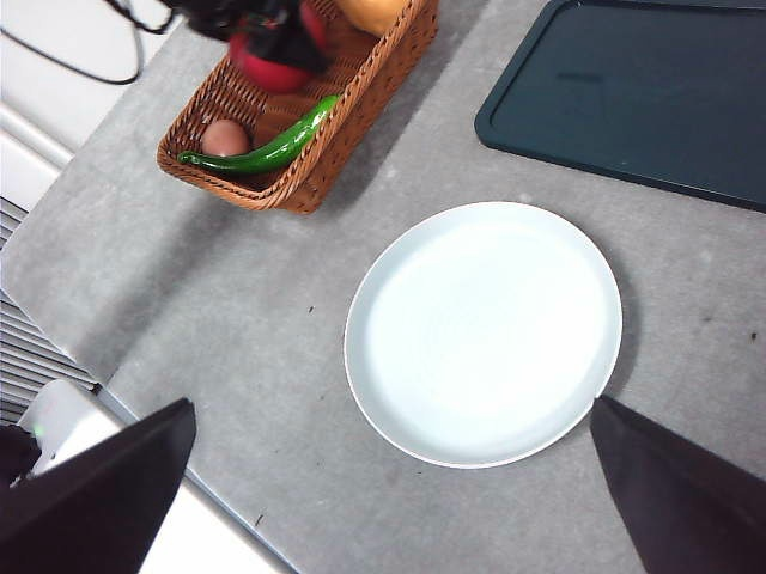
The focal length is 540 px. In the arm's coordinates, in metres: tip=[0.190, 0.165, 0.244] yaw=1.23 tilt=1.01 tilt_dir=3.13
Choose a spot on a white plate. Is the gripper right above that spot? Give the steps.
White plate: at (485, 329)
Spot straight below the gripper: (578, 539)
Offset right in the picture: about -0.036 m
Offset up in the picture: about 0.128 m
Picture right, in the arm's axes = (cos(yaw), sin(yaw)) = (cos(1.23), sin(1.23)) = (0.334, 0.942)
Picture up, in the arm's axes = (-sin(yaw), cos(yaw)) = (-0.942, 0.334)
Move = offset right * picture right + offset up * picture up = -0.036 * (0.334, 0.942) + 0.128 * (-0.942, 0.334) = (-0.133, 0.009) m
New position = tip + move = (0.190, 0.165) + (-0.133, 0.009) = (0.057, 0.174) m
Length of the move = sqrt((-0.133)^2 + 0.009^2) = 0.133 m
Lined up (within 0.02 m)? 0.133 >= 0.02, so no
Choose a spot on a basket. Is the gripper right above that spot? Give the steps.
Basket: at (301, 179)
Spot straight below the gripper: (578, 539)
Offset right in the picture: about -0.155 m
Offset up in the picture: about 0.259 m
Picture right, in the arm's axes = (cos(yaw), sin(yaw)) = (cos(1.23), sin(1.23)) = (0.334, 0.942)
Picture up, in the arm's axes = (-sin(yaw), cos(yaw)) = (-0.942, 0.334)
Move = offset right * picture right + offset up * picture up = -0.155 * (0.334, 0.942) + 0.259 * (-0.942, 0.334) = (-0.296, -0.060) m
New position = tip + move = (0.190, 0.165) + (-0.296, -0.060) = (-0.106, 0.105) m
Length of the move = sqrt((-0.296)^2 + (-0.060)^2) = 0.302 m
Lined up (within 0.02 m)? 0.302 >= 0.02, so no
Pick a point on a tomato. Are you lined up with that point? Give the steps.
Tomato: at (273, 74)
Spot straight below the gripper: (578, 539)
Offset right in the picture: about -0.183 m
Offset up in the picture: about 0.379 m
Picture right, in the arm's axes = (cos(yaw), sin(yaw)) = (cos(1.23), sin(1.23)) = (0.334, 0.942)
Picture up, in the arm's axes = (-sin(yaw), cos(yaw)) = (-0.942, 0.334)
Move = offset right * picture right + offset up * picture up = -0.183 * (0.334, 0.942) + 0.379 * (-0.942, 0.334) = (-0.418, -0.046) m
New position = tip + move = (0.190, 0.165) + (-0.418, -0.046) = (-0.228, 0.119) m
Length of the move = sqrt((-0.418)^2 + (-0.046)^2) = 0.421 m
Lined up (within 0.02 m)? 0.421 >= 0.02, so no
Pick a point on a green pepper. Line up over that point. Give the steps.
Green pepper: at (269, 148)
Spot straight below the gripper: (578, 539)
Offset right in the picture: about -0.208 m
Offset up in the picture: about 0.332 m
Picture right, in the arm's axes = (cos(yaw), sin(yaw)) = (cos(1.23), sin(1.23)) = (0.334, 0.942)
Picture up, in the arm's axes = (-sin(yaw), cos(yaw)) = (-0.942, 0.334)
Move = offset right * picture right + offset up * picture up = -0.208 * (0.334, 0.942) + 0.332 * (-0.942, 0.334) = (-0.382, -0.085) m
New position = tip + move = (0.190, 0.165) + (-0.382, -0.085) = (-0.192, 0.080) m
Length of the move = sqrt((-0.382)^2 + (-0.085)^2) = 0.391 m
Lined up to begin with (within 0.02 m)? 0.391 >= 0.02, so no
